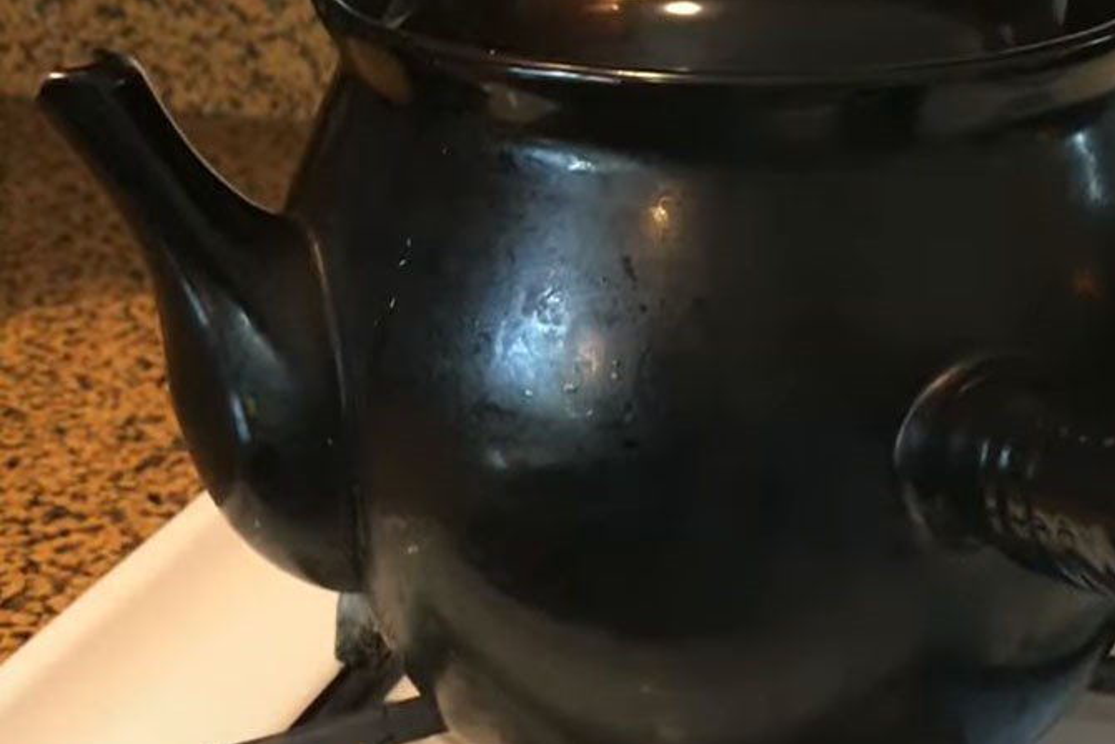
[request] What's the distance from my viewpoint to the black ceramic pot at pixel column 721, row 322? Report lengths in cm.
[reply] The depth is 60.4 centimetres.
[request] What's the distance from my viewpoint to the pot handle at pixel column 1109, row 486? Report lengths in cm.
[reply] The depth is 57.4 centimetres.
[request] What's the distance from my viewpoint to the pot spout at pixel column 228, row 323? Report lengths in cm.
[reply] The depth is 64.3 centimetres.
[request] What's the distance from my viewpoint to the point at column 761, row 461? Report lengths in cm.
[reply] The depth is 60.4 centimetres.
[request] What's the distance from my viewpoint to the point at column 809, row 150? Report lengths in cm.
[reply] The depth is 60.4 centimetres.
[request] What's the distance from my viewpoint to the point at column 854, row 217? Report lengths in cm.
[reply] The depth is 60.7 centimetres.
